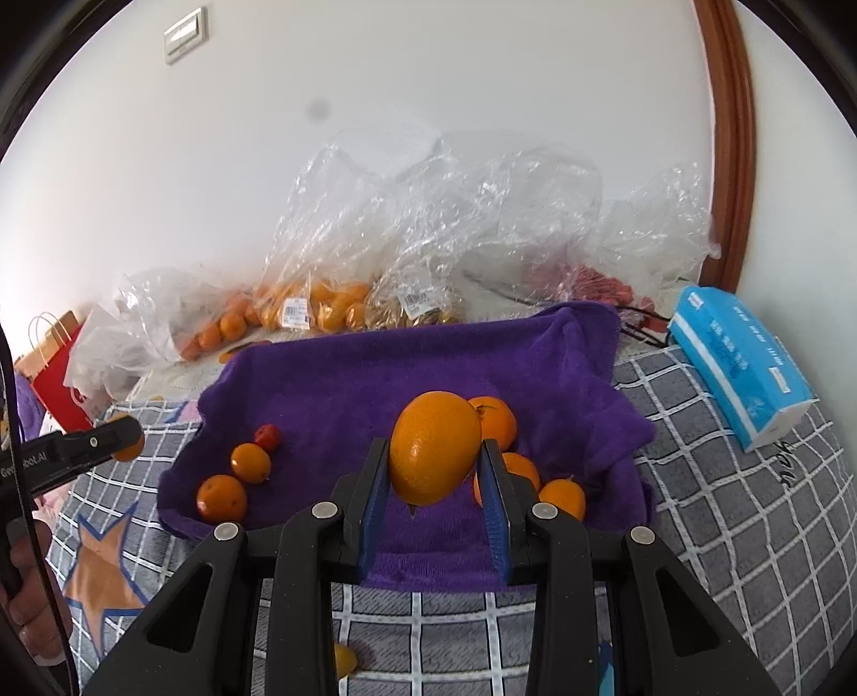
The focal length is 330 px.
the orange located at 435,440 grasp width:
2.9 centimeters
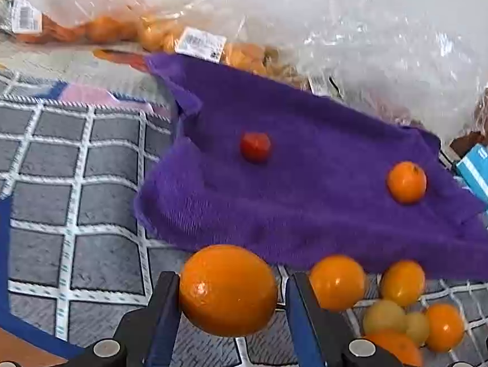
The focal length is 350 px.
the fruit located at 227,289 grasp width:
3.1 centimeters
